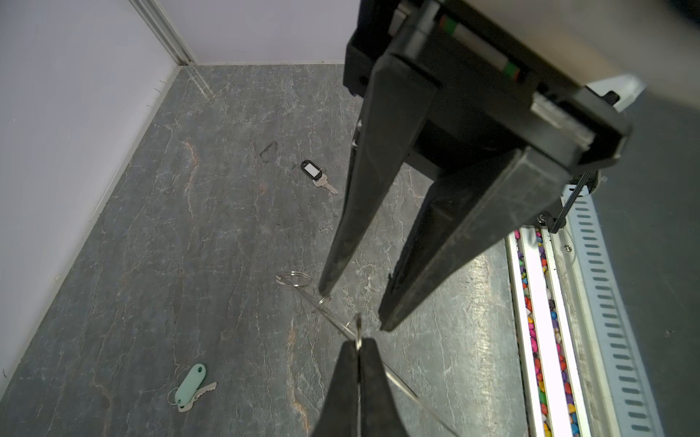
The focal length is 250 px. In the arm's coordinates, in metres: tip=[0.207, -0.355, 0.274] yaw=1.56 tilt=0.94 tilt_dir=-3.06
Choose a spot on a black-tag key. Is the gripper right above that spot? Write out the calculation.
Black-tag key: at (317, 175)
Spot straight below the gripper: (377, 350)
Offset right in the picture: about -0.095 m
Offset up in the picture: about 0.262 m
Picture right, in the arm's axes = (cos(yaw), sin(yaw)) = (cos(1.56), sin(1.56)) = (0.011, 1.000)
Picture up, in the arm's axes = (-sin(yaw), cos(yaw)) = (-1.000, 0.011)
Move = offset right * picture right + offset up * picture up = -0.095 * (0.011, 1.000) + 0.262 * (-1.000, 0.011) = (-0.263, -0.092) m
New position = tip + move = (0.207, -0.355) + (-0.263, -0.092) = (-0.056, -0.447) m
Distance to move = sqrt((-0.263)^2 + (-0.092)^2) = 0.279 m
Lined up (within 0.02 m)? 0.279 >= 0.02, so no
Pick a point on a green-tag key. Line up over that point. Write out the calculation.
Green-tag key: at (191, 386)
Spot straight below the gripper: (377, 350)
Offset right in the picture: about -0.251 m
Offset up in the picture: about -0.042 m
Picture right, in the arm's axes = (cos(yaw), sin(yaw)) = (cos(1.56), sin(1.56)) = (0.011, 1.000)
Picture up, in the arm's axes = (-sin(yaw), cos(yaw)) = (-1.000, 0.011)
Move = offset right * picture right + offset up * picture up = -0.251 * (0.011, 1.000) + (-0.042) * (-1.000, 0.011) = (0.039, -0.251) m
New position = tip + move = (0.207, -0.355) + (0.039, -0.251) = (0.246, -0.606) m
Distance to move = sqrt(0.039^2 + (-0.251)^2) = 0.254 m
Lined up before the move (within 0.02 m)? 0.254 >= 0.02, so no
